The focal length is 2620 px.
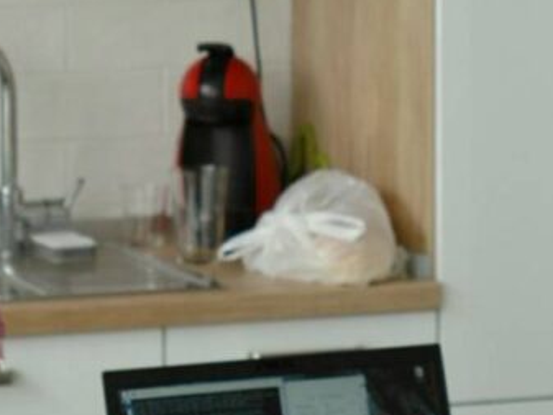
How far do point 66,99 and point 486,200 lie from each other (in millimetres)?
817

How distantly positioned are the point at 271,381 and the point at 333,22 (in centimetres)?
189

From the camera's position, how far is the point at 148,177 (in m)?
4.71

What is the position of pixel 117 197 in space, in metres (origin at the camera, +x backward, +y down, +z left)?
(-4.70, -0.02, 0.29)

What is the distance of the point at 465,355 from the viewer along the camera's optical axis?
429 cm

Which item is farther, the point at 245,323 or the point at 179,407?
the point at 245,323

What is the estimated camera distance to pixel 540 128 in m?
4.31

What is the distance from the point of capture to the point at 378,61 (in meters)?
4.43

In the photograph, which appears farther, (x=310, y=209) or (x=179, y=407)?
(x=310, y=209)

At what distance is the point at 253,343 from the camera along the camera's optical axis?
4163mm

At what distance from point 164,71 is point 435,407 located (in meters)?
1.96

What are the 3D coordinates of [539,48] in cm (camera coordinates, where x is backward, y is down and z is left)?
(-430, -26, -43)

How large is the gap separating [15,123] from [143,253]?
0.32 meters

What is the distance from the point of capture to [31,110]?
463cm

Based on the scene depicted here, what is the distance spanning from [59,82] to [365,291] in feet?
2.54

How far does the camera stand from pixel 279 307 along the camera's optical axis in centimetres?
415

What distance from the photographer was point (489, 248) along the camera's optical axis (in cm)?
430

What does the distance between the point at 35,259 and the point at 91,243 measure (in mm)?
138

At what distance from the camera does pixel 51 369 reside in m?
4.08

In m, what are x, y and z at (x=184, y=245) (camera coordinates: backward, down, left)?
(-4.47, 0.06, 0.16)

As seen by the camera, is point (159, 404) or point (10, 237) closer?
point (159, 404)
